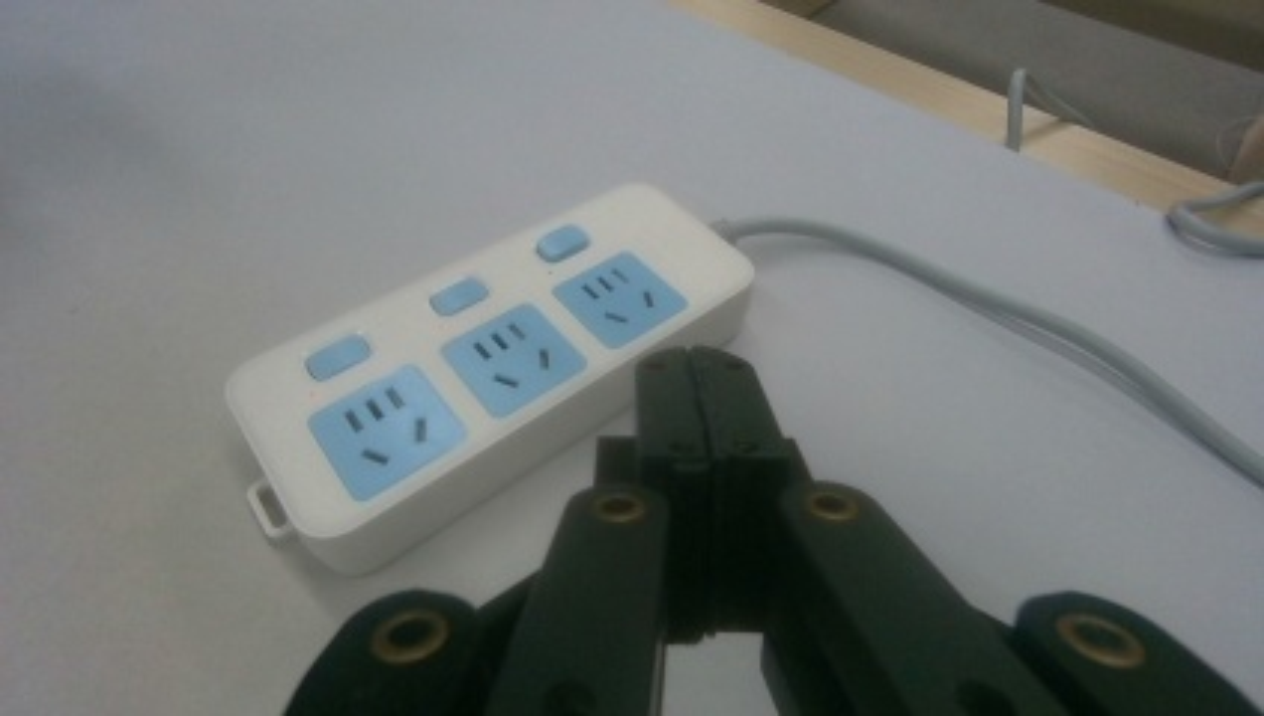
Input: Where along the depth axis is the power strip, counting from the camera? Roughly is fine.
Output: 19 centimeters
Input: how big is the power strip lengthwise
Roughly is fine.
Output: 18 centimeters
